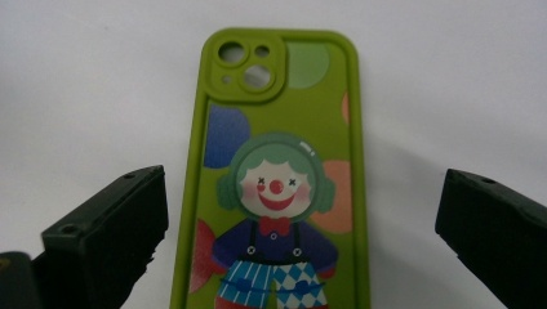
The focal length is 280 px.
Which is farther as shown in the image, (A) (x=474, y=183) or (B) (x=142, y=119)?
(B) (x=142, y=119)

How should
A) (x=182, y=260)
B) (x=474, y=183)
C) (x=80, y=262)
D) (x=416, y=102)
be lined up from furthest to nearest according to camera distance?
(x=416, y=102)
(x=182, y=260)
(x=474, y=183)
(x=80, y=262)

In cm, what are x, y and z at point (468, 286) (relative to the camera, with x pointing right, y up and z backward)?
(8.0, -5.4, -11.4)

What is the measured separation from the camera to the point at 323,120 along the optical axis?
125mm

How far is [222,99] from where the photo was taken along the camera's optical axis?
127 millimetres

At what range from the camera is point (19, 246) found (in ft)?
0.412

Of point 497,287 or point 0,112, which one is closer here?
point 497,287

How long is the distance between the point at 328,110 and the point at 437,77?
0.205ft

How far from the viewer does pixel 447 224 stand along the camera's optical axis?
8.4cm

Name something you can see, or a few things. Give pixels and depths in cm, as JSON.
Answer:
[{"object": "green clown case", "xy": [278, 180], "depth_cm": 11.8}]

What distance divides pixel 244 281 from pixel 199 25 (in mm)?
133

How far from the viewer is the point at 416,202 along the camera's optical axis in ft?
0.407

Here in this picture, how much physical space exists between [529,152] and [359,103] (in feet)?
0.270

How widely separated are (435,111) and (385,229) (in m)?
0.063

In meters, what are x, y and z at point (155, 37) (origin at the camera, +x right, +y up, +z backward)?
(-0.065, 0.064, -0.153)

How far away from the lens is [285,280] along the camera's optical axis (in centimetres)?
10.7

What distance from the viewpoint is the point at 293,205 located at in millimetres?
115

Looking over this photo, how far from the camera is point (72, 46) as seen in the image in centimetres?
15.4
